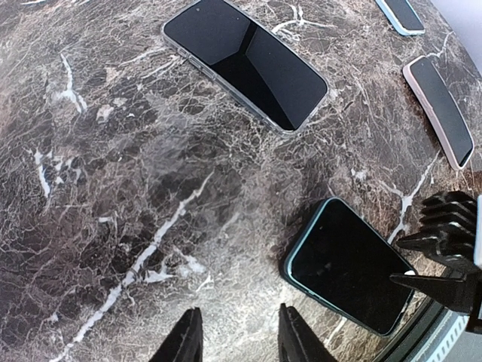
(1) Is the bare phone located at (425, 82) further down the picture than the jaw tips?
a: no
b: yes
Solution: a
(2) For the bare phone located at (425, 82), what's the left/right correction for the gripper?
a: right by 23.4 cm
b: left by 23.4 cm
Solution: a
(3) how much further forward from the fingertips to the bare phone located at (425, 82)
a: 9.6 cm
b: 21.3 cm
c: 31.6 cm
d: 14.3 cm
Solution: b
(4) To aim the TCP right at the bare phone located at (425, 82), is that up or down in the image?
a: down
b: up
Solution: b
